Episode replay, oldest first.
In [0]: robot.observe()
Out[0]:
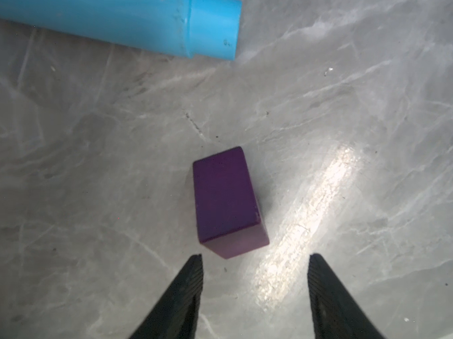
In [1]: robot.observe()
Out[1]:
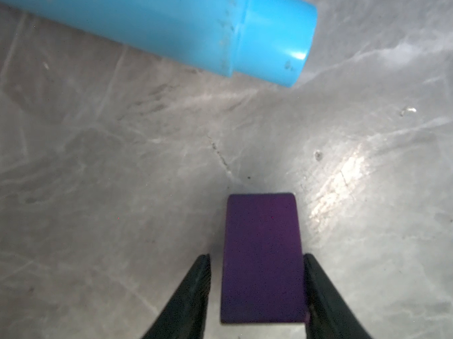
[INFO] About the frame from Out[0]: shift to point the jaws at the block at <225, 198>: left by 1.4 centimetres, up by 1.5 centimetres
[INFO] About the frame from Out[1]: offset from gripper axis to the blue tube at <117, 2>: left by 3.5 centimetres, up by 9.1 centimetres
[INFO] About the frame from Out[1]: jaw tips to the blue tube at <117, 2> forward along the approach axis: 0.7 centimetres
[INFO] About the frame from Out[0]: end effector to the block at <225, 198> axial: 2.5 centimetres
